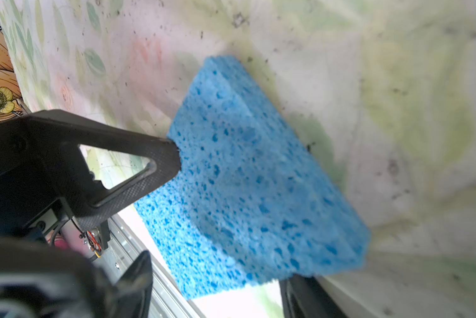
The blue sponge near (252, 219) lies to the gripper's right.
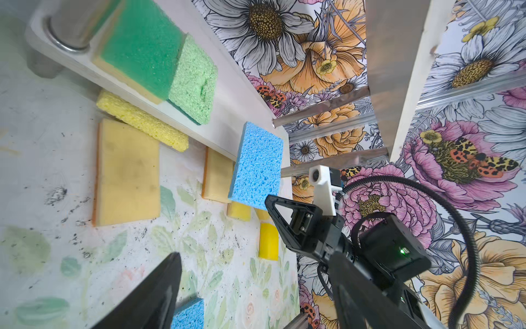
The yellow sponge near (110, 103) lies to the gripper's left.
